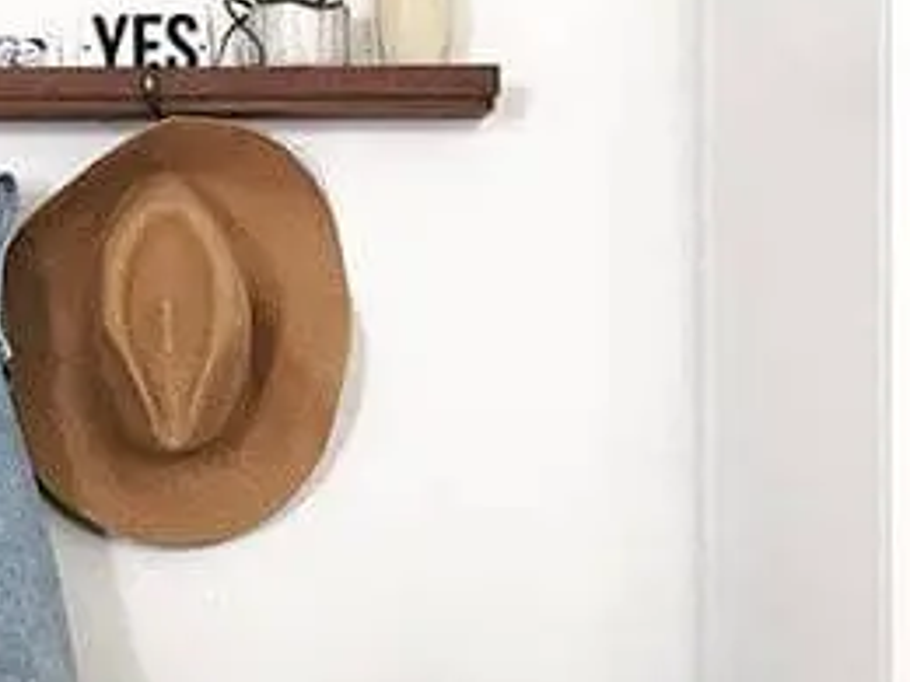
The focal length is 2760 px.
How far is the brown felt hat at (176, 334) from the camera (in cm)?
226.0
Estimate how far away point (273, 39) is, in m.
2.238
